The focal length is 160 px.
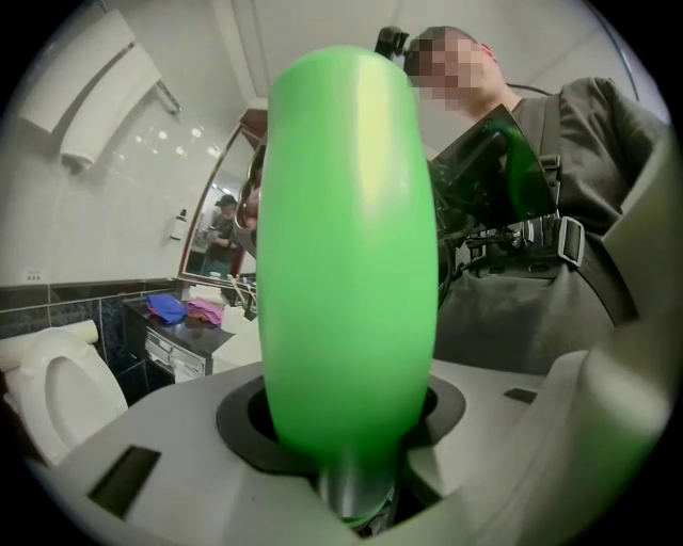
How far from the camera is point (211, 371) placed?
430 mm

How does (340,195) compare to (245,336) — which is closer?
(340,195)

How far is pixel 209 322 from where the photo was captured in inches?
24.04

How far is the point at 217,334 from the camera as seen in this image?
0.557 metres

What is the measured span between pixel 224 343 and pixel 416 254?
28.94 inches

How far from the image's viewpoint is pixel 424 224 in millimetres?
55

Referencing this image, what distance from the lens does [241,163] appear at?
927 mm

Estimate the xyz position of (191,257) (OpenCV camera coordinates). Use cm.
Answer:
(-89.2, -6.4, 77.6)

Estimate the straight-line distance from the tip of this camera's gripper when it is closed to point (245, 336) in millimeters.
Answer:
727

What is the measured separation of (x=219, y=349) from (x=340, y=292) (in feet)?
2.248

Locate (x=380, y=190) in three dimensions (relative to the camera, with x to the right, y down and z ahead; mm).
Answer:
(14, -26, 49)

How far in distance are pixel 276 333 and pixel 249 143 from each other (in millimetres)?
1411

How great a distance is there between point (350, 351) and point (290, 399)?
0.034 metres

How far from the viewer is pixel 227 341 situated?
54.4cm

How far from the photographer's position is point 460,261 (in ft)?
0.942

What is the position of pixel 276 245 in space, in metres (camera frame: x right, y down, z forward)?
(-0.020, -0.007, 0.051)

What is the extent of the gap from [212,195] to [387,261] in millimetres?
1192

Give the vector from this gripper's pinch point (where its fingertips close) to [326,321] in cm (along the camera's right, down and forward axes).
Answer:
(-1.2, -3.8, -6.4)

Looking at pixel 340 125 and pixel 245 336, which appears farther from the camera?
pixel 245 336

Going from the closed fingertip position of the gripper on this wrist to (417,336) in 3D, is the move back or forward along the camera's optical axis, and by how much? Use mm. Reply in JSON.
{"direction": "back", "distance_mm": 57}

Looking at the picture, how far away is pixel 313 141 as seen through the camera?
1.84 inches

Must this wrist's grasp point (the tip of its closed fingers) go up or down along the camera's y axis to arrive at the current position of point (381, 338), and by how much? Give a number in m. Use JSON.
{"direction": "up", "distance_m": 0.031}

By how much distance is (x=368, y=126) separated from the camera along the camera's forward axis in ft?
0.158

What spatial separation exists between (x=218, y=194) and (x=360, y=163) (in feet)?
3.927
